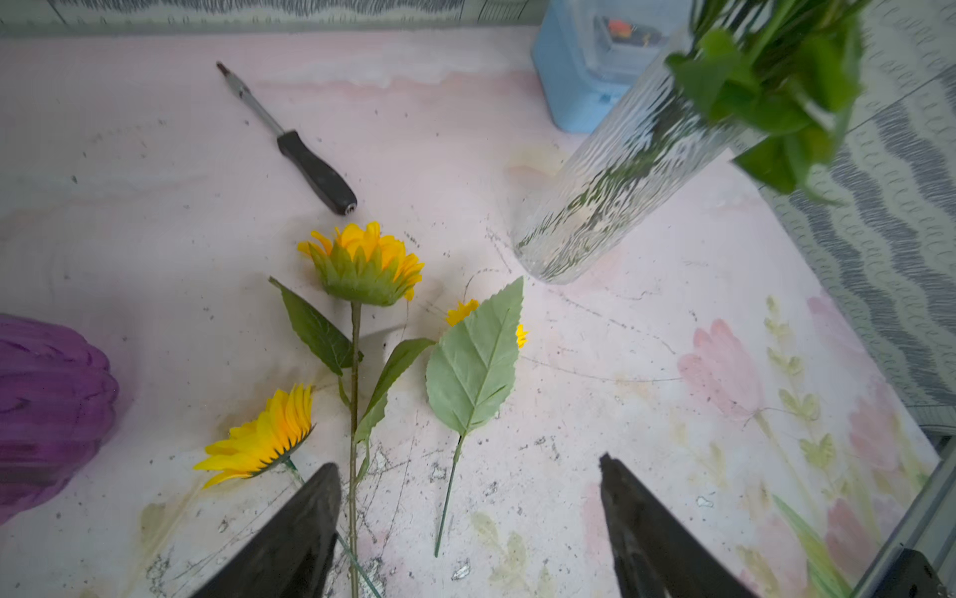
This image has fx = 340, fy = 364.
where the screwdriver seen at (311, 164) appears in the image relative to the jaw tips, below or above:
above
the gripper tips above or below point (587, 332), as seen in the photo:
below
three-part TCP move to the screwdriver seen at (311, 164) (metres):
0.138 to the left / 0.048 up / 0.243 forward
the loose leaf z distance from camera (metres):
0.248
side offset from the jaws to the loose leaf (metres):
0.004 to the right
